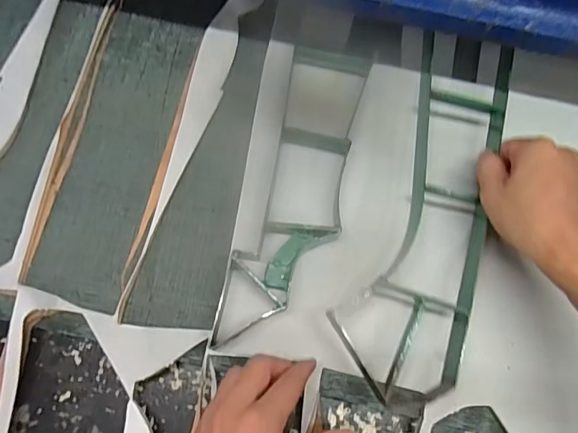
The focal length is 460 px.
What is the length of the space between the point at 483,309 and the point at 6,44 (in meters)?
0.569

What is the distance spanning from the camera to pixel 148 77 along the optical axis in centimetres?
50.5

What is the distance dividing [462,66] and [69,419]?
1.754 feet

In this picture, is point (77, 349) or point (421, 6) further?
point (77, 349)

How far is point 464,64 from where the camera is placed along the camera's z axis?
0.509m

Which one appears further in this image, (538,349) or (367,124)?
(367,124)

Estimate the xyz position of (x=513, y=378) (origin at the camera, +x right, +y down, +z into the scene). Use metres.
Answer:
(0.204, 0.147, 0.417)

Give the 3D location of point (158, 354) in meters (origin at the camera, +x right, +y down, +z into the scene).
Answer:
(-0.119, 0.126, 0.426)

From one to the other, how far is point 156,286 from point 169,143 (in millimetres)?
148

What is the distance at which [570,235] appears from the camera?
346mm

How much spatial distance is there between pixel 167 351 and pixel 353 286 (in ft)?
0.599

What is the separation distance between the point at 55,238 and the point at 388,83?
14.75 inches

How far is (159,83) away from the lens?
50.3 centimetres

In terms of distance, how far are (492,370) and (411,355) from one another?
72 mm

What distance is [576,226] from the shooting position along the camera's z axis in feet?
1.153

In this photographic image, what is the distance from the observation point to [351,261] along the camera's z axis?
449 mm

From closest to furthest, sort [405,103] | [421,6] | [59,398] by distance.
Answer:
[421,6], [59,398], [405,103]

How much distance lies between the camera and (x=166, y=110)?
19.36 inches

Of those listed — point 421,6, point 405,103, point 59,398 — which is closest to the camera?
point 421,6

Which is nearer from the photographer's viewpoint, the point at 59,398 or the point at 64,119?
the point at 59,398

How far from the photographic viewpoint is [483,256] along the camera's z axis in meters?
0.448

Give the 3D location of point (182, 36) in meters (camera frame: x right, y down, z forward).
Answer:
(-0.120, -0.202, 0.520)

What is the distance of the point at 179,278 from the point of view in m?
0.448
